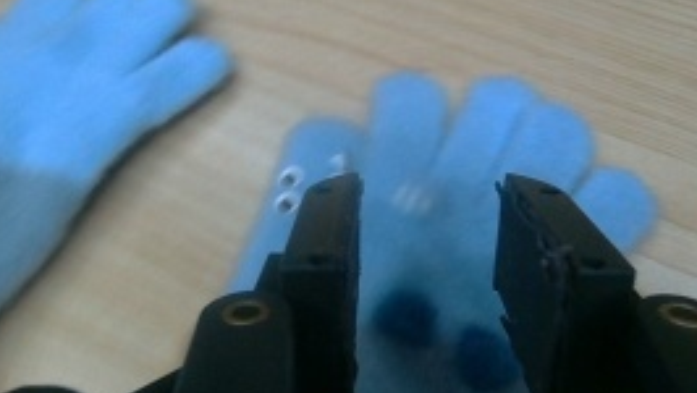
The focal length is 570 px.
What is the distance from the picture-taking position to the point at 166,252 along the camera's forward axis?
0.14 m

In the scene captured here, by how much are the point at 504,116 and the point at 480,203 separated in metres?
0.03

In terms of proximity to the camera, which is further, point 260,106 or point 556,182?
point 260,106

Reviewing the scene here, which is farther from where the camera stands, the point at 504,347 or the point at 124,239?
the point at 124,239

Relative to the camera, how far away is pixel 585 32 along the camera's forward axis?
0.546 ft

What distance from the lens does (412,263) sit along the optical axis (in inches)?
4.78

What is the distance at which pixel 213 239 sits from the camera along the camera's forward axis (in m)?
0.14

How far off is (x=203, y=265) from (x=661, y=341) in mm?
106

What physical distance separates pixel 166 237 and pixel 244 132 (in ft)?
0.12

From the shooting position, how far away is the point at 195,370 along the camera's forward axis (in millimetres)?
62

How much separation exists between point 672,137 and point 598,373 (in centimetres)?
10.0

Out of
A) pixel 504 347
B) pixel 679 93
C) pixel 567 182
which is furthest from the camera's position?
pixel 679 93

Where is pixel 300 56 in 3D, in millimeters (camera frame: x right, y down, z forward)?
(-14, -41, 169)

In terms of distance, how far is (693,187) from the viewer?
14.2 centimetres

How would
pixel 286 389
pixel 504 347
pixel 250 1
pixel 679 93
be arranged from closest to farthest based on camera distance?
pixel 286 389 < pixel 504 347 < pixel 679 93 < pixel 250 1

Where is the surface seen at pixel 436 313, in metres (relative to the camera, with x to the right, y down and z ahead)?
(0.017, 0.023, 0.112)

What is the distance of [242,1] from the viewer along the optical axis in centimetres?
18.0

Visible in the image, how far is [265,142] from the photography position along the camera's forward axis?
0.16 m

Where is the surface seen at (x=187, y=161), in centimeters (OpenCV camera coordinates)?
(-4.3, -1.0, 15.5)

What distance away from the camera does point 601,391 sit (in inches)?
2.93

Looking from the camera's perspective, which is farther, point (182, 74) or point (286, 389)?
point (182, 74)

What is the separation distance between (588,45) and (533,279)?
0.11 meters
